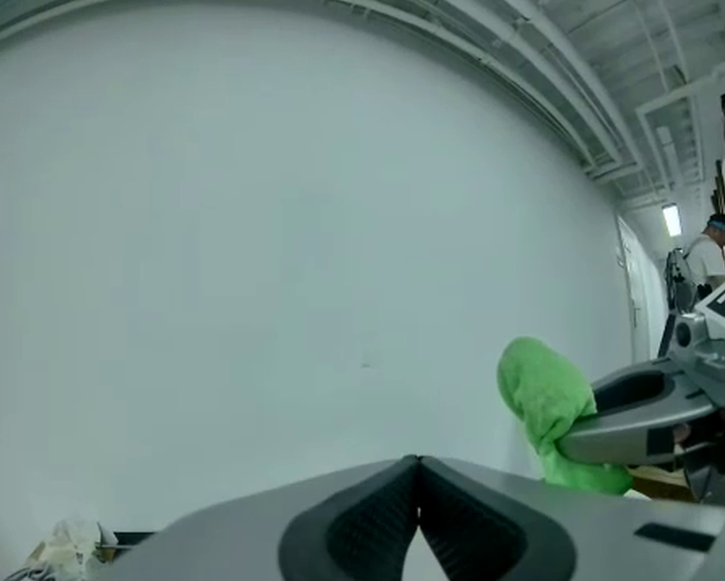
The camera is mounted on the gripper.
How far back from the lens is point <545, 179>? Roughly is fine. Answer: 45 in
Between the plain white wall at <218, 242> and the cloth at <542, 390>, what's closest to the camera? Answer: The cloth
From where the camera sits, does point <223, 411> lie nearer than point <466, 367>? (Y/N) Answer: Y
Find the real distance, not the image one, between the plain white wall at <218, 242> and the cloth at <542, 390>. Roughly is fine. Answer: 25 in
Report the depth value at point <300, 208>. Roughly is fine. Answer: 24 in
